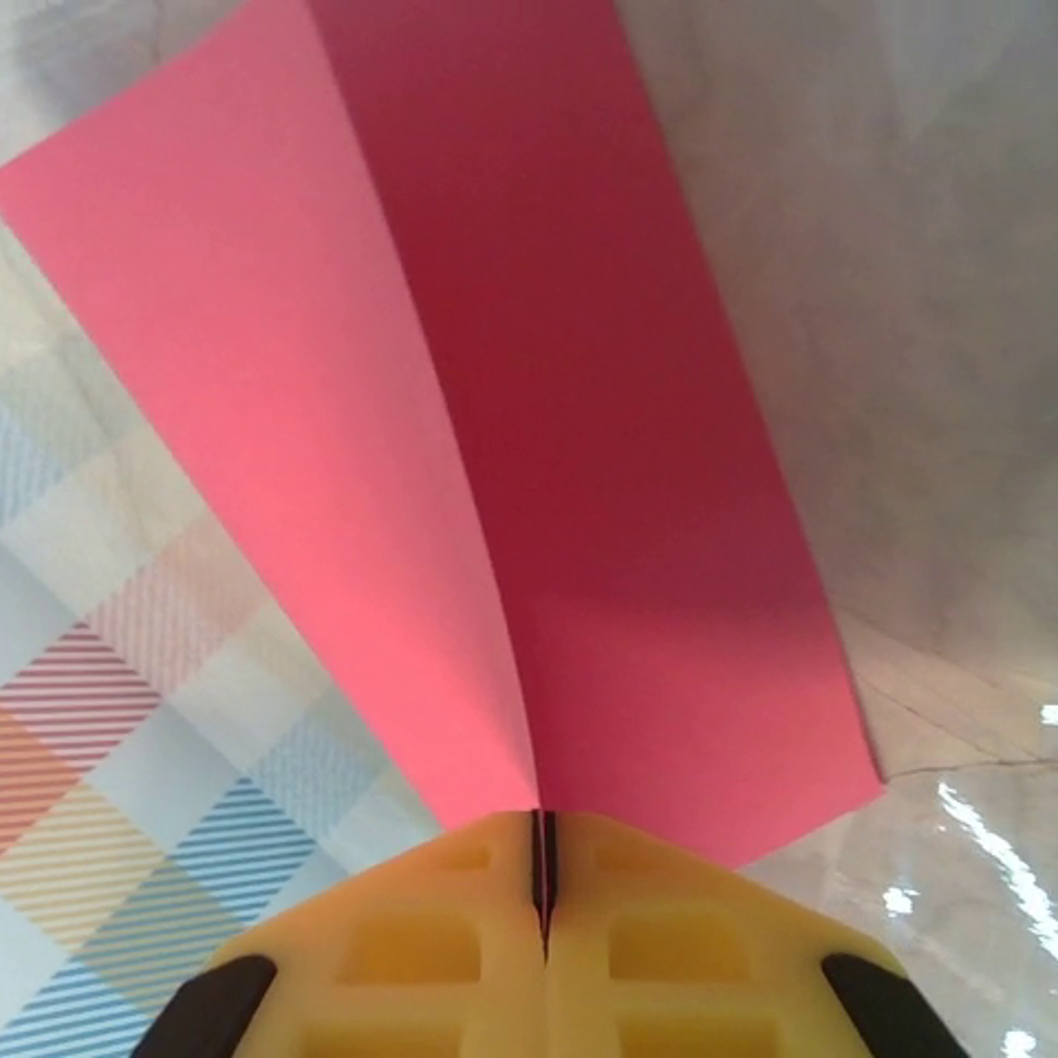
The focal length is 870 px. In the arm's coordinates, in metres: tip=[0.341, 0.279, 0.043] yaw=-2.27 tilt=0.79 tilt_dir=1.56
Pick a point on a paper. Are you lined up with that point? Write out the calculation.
Paper: pixel (397, 287)
Where the gripper would land if lowered vertically: (639, 732)
Gap right in the image: about -0.034 m
Gap up in the image: about 0.045 m
Image right, in the arm's axes = (cos(yaw), sin(yaw)) = (cos(-2.27), sin(-2.27)) = (-0.644, -0.765)
Image up, in the arm's axes = (-sin(yaw), cos(yaw)) = (0.765, -0.644)
Move = gap right * image right + gap up * image up = -0.034 * (-0.644, -0.765) + 0.045 * (0.765, -0.644) = (0.056, -0.003) m
Goal = tip + move = (0.341, 0.279) + (0.056, -0.003) = (0.397, 0.276) m
Distance to move = sqrt(0.056^2 + (-0.003)^2) = 0.056 m
Lined up (within 0.02 m)? 0.056 >= 0.02, so no
